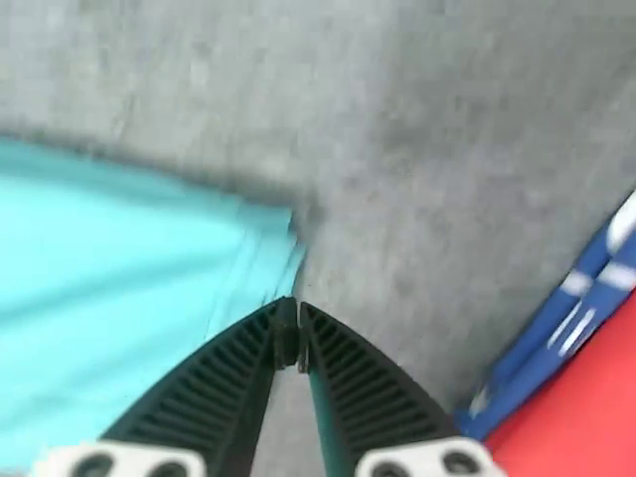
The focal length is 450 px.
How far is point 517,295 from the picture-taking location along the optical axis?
0.195 m

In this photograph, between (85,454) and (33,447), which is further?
(33,447)

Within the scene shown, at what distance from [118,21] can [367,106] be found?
0.303ft

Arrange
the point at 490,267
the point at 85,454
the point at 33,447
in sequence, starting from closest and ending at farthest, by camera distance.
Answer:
the point at 85,454 → the point at 490,267 → the point at 33,447

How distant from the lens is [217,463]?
0.250 ft

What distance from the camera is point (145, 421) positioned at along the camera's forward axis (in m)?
0.083

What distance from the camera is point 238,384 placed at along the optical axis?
0.096 m

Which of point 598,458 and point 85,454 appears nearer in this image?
point 85,454

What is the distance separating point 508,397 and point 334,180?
114mm

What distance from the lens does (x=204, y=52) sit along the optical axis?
161mm

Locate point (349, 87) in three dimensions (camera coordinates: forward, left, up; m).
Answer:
(0.165, -0.008, 0.056)

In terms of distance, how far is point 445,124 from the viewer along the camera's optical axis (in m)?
0.169

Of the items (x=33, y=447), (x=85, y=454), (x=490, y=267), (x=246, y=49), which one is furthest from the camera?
(x=33, y=447)

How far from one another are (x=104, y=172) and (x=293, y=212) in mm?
73

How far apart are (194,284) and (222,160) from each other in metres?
0.052

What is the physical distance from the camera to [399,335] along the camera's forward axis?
20.3 centimetres

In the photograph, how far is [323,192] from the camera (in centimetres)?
17.9

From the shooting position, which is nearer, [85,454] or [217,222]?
[85,454]

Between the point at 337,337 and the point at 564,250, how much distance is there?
12.4 cm

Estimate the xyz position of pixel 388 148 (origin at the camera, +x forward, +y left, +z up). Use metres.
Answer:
(0.172, -0.023, 0.035)

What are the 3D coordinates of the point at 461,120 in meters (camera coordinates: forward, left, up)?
(0.169, -0.050, 0.044)

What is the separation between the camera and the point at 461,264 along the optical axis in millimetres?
190

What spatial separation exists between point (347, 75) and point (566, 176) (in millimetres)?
94
